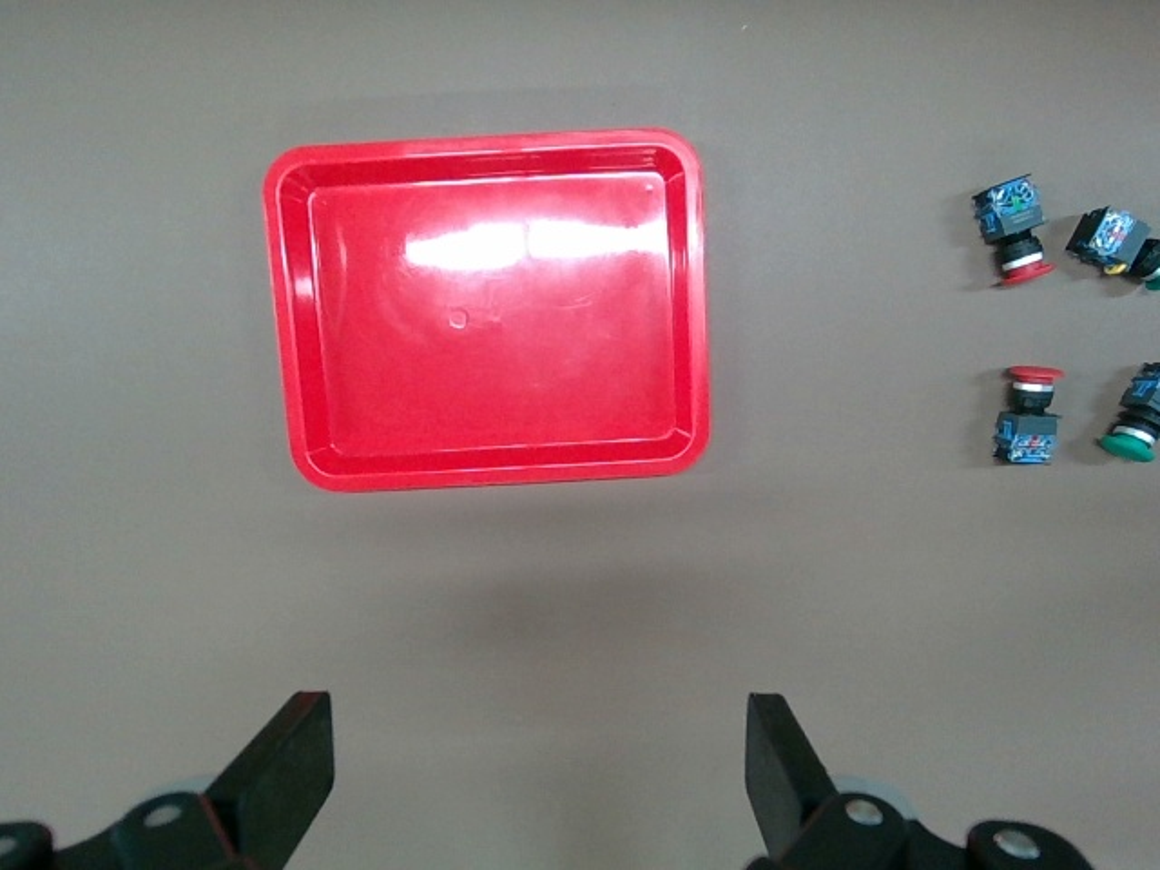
Would a 50 cm slot accommodate the red tray at column 490, row 309 widthwise?
a. No
b. Yes
Answer: b
Give me the depth of the red tray at column 490, row 309.
a. 580.2 cm
b. 266.8 cm
c. 56.4 cm
d. 122.7 cm
Answer: c
